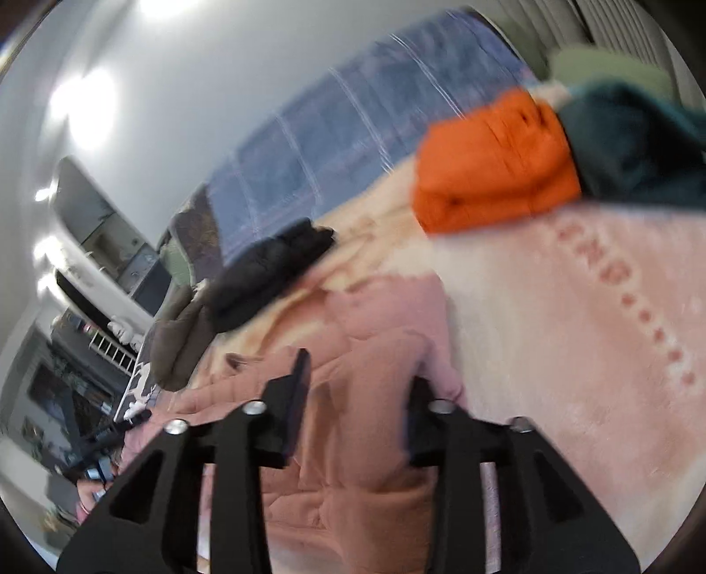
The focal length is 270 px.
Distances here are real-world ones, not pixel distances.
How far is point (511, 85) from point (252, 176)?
3.682 feet

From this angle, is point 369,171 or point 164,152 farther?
point 164,152

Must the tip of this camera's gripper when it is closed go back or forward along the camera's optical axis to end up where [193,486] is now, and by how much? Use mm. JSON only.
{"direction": "back", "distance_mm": 78}

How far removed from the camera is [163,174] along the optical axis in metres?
1.25

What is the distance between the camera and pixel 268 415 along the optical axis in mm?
75

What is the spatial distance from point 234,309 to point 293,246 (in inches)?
6.44

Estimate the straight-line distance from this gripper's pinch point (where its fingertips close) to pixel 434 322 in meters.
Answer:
0.10

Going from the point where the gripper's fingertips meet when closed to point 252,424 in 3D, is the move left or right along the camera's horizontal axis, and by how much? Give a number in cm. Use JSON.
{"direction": "left", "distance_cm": 3.0}

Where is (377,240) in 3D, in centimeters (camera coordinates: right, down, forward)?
(3.7, -6.5, 37.9)

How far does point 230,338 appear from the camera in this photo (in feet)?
1.58

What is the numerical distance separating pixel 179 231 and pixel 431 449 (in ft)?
5.56

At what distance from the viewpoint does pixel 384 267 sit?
32.6 centimetres

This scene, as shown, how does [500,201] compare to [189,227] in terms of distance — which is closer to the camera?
[500,201]

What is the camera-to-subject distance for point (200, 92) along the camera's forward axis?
969mm

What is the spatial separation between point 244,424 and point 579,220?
0.29 meters

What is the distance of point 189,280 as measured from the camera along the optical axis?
1469 mm

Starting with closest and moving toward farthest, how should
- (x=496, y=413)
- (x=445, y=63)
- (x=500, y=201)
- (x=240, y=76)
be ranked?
(x=496, y=413)
(x=500, y=201)
(x=445, y=63)
(x=240, y=76)

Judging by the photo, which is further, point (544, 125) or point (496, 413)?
point (544, 125)

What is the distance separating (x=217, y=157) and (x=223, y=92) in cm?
35.4

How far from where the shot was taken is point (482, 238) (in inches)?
10.08

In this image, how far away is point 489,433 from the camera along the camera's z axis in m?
0.07

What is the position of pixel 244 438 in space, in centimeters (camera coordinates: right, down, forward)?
(-2.9, 4.1, 6.2)

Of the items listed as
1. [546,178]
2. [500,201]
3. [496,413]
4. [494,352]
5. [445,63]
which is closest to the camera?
[496,413]

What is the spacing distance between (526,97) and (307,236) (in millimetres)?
461

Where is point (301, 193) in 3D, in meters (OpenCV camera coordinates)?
(-0.198, -0.370, 1.028)

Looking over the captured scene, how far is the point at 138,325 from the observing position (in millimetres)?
2661

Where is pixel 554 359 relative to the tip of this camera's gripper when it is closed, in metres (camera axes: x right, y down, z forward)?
(0.134, 0.012, 0.010)
